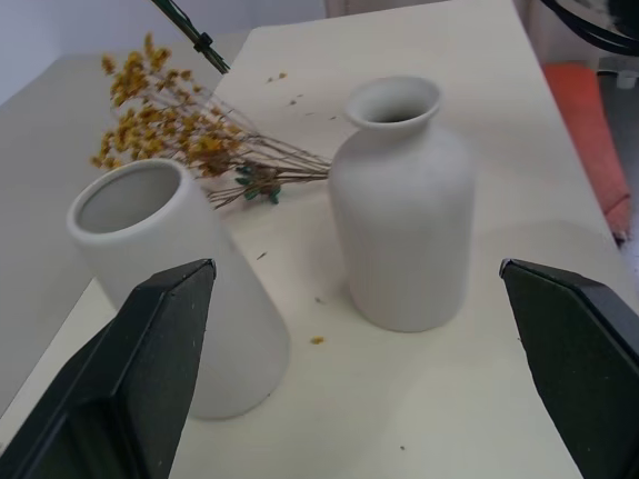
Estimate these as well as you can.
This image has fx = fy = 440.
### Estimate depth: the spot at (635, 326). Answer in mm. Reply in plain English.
Relative to the camera, the spot at (635, 326) sits at a depth of 69 millimeters.

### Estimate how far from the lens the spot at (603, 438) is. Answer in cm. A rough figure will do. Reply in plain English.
The spot at (603, 438) sits 7 centimeters from the camera.

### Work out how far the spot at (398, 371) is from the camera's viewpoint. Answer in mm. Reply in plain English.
The spot at (398, 371) lies at roughly 257 millimeters from the camera.

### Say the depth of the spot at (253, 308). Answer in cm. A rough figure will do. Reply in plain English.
The range from the camera to the spot at (253, 308) is 24 centimeters.

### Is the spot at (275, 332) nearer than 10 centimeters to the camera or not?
No

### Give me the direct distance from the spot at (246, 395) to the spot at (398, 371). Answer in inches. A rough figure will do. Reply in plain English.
A string stretched from the spot at (246, 395) to the spot at (398, 371) would measure 4 inches.

